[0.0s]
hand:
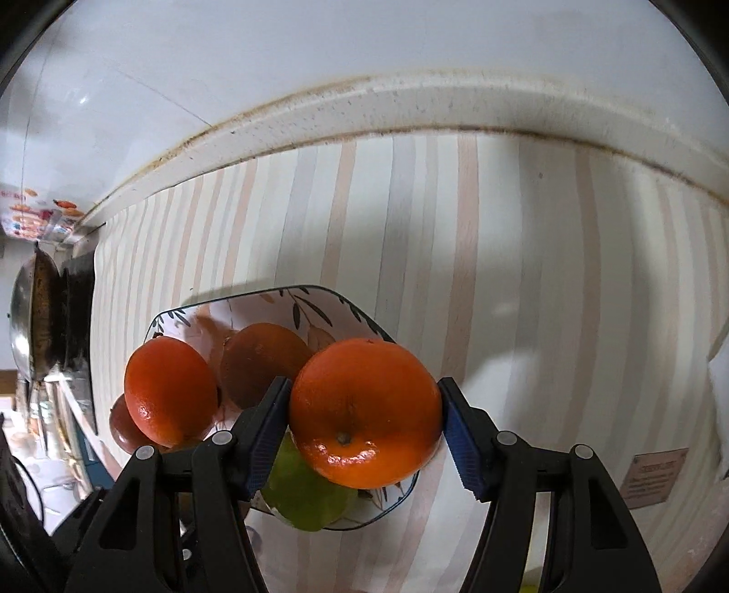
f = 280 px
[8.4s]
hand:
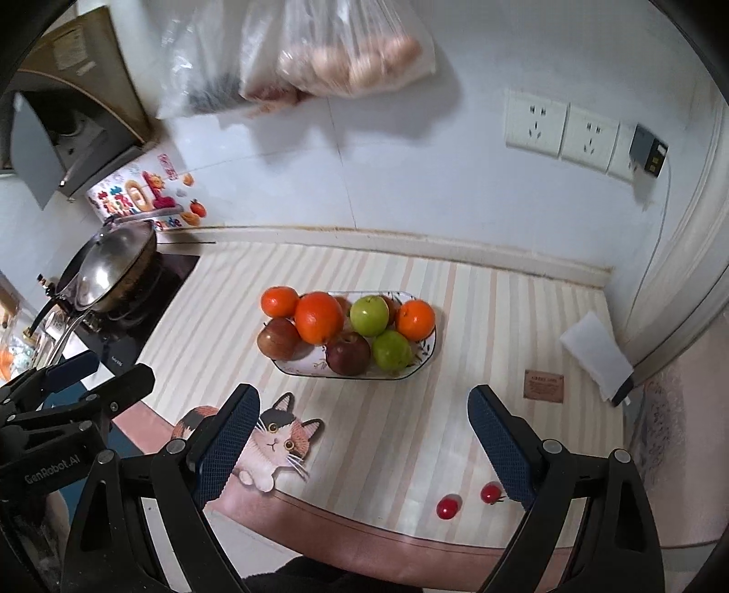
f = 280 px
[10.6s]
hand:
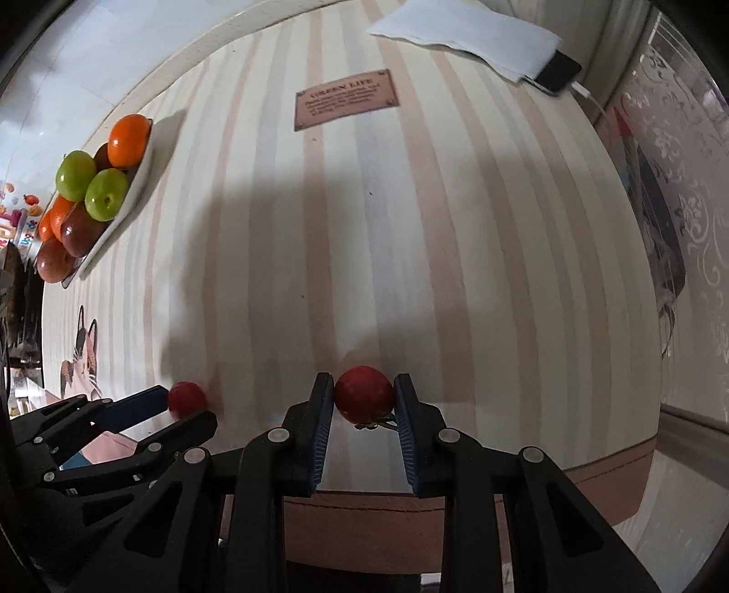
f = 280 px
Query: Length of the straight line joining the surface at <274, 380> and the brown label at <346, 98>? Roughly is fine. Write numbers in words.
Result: one hundred ninety-two millimetres
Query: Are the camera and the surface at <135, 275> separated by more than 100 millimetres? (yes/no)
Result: yes
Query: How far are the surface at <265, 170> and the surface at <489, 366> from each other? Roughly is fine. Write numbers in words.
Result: one hundred eighty millimetres
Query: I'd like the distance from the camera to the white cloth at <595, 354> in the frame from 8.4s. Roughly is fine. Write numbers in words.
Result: three hundred fifty-four millimetres
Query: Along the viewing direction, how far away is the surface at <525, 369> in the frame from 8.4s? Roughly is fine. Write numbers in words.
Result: three hundred eighty-six millimetres
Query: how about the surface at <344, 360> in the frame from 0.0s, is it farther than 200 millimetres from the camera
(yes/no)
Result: no
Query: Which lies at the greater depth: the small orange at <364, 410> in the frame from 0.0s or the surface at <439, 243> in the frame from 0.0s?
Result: the surface at <439, 243> in the frame from 0.0s
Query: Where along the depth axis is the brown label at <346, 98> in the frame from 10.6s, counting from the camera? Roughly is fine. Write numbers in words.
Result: one hundred fifty-eight millimetres
